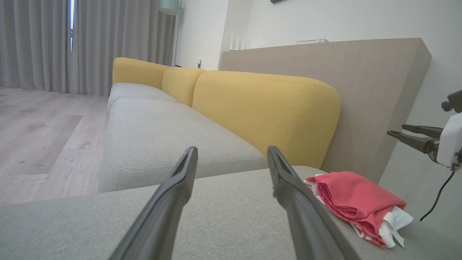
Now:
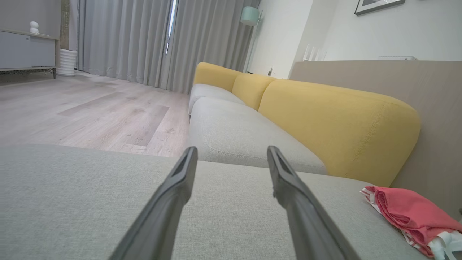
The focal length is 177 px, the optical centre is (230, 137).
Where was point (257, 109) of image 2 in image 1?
[190, 105]
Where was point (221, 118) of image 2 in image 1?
[141, 122]
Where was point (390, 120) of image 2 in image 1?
[315, 102]
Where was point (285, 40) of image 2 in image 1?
[209, 29]
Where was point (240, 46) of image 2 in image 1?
[164, 38]
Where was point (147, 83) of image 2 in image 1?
[51, 89]
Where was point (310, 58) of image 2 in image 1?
[236, 47]
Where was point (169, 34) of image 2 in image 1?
[71, 27]
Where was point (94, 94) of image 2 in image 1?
out of view
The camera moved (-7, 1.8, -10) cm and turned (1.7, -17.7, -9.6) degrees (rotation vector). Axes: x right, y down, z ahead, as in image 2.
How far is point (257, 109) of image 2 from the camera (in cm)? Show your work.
Match in image 1: (190, 105)
Lens distortion: small
Corrected for the turn = (190, 105) rotated by (-1.7, 17.7, 9.6) degrees = (251, 109)
Parallax in x = 251 - 257 = -6 px, too small to triangulate
Depth ≈ 175.9 cm
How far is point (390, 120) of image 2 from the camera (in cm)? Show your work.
Match in image 1: (315, 102)
Lens distortion: too large to triangulate
Depth ≈ 64.7 cm
